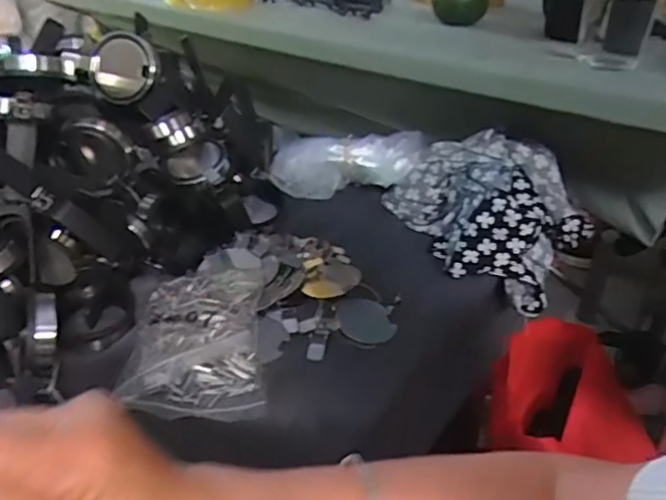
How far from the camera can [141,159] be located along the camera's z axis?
2.113ft

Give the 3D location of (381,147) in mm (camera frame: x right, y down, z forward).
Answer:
(59, -124, 730)

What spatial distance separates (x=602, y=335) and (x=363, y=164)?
1.674 feet

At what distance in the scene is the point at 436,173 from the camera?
27.32 inches

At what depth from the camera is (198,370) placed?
0.480 metres

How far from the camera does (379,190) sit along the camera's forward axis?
0.743 m

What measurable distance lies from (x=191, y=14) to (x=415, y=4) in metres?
0.365

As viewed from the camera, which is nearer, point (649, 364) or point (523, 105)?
point (523, 105)

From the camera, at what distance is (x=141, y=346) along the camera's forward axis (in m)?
0.506

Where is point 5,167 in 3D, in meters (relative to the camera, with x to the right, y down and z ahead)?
(-0.266, -0.067, 0.491)

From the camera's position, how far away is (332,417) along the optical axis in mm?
436

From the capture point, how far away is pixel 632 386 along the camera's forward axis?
0.924 m

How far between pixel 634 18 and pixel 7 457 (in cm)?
67.2

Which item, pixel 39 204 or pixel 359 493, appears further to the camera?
pixel 39 204

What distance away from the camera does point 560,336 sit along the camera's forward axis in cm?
90.9

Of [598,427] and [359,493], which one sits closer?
[359,493]

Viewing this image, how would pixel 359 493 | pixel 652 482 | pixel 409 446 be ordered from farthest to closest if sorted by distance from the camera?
1. pixel 409 446
2. pixel 359 493
3. pixel 652 482

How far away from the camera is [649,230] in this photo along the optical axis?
0.707 m

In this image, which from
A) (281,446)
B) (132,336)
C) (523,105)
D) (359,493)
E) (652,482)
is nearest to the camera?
(652,482)

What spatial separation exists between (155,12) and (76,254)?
47.5 cm

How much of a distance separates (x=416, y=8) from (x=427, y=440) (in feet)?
2.177

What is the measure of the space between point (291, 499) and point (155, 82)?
0.462 m

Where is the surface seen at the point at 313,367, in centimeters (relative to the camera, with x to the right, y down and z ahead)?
(-1.6, 9.6, 49.2)
